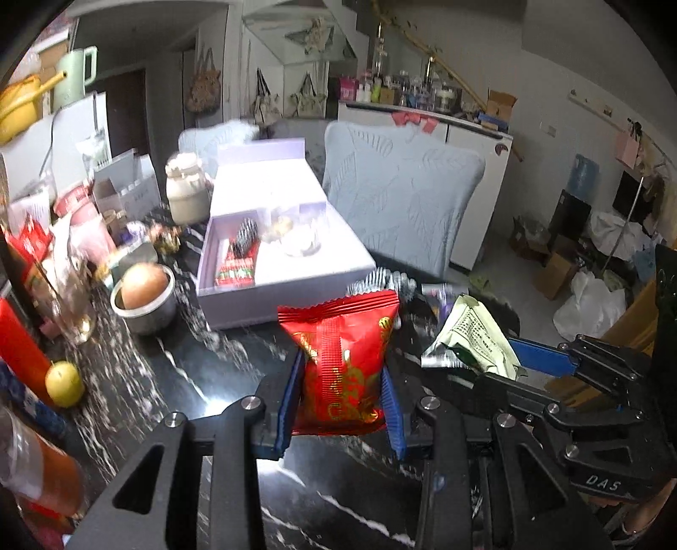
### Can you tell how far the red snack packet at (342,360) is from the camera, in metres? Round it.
0.10 meters.

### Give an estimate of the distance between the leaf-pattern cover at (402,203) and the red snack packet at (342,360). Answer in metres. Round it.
0.61 meters.

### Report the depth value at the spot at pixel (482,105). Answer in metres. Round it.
1.25 meters.

